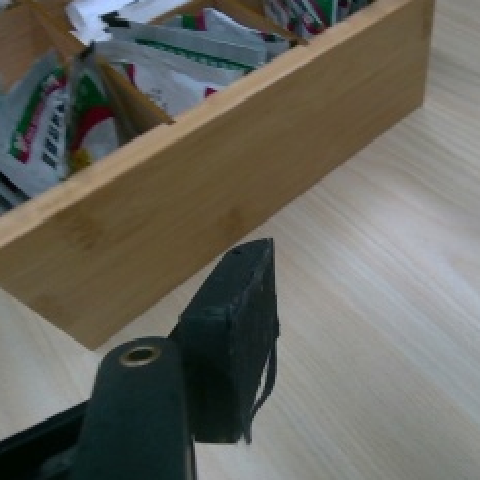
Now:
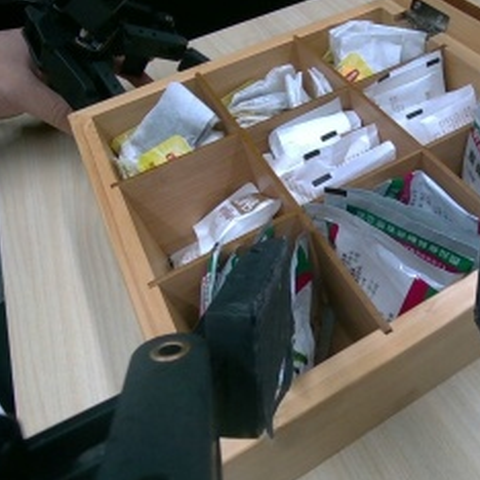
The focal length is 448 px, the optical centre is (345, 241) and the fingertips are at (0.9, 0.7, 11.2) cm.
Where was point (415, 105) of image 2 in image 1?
out of view
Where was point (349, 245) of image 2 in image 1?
[149, 82]
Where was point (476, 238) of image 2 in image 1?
[260, 45]
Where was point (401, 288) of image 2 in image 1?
[193, 101]
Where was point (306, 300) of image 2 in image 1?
[111, 136]
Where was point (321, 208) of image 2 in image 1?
[110, 45]
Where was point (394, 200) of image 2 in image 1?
[182, 28]
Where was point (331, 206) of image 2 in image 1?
[119, 40]
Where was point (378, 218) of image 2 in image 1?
[169, 46]
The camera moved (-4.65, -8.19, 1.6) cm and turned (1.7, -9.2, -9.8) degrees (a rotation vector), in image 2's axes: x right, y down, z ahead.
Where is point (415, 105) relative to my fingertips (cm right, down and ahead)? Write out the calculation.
Match in image 1: out of view, so can't triangulate
Depth by eye: about 27.7 cm
Right of the camera = (x - centre x) * depth / focal length = (415 - 345) * 27.7 / 448 = 4.3 cm
Down from the camera = (y - centre y) * depth / focal length = (105 - 241) * 27.7 / 448 = -8.4 cm
From the fingertips = (right, down, depth) - fingertips = (4.3, -8.4, 27.7) - (0.9, 0.7, 11.2) = (3.4, -9.1, 16.5) cm
Is that point where the fingertips would close? no
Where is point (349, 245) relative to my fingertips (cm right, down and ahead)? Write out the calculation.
Match in image 1: (149, 82)
Lens distortion: small
Corrected for the turn = (149, 82) rotated by (-1.7, 9.2, 9.8) degrees = (257, 81)
Disparity in y = 81 - 245 = -164 px
Pixels from centre = 81 - 241 = -160 px
Depth = (focal length * move down - pixels from centre * move ahead) / disparity = (448 * (-8.19) - (-160) * 1.6) / (-164) = (-3669.12 - (-256)) / (-164) = -3413.12 / (-164) = 20.8 cm
Right of the camera = (x - centre x) * depth / focal length = (349 - 345) * 20.8 / 448 = 0.2 cm
Down from the camera = (y - centre y) * depth / focal length = (245 - 241) * 20.8 / 448 = 0.2 cm
From the fingertips = (right, down, depth) - fingertips = (0.2, 0.2, 20.8) - (0.9, 0.7, 11.2) = (-0.7, -0.5, 9.6) cm
Is that point where the fingertips would close? no
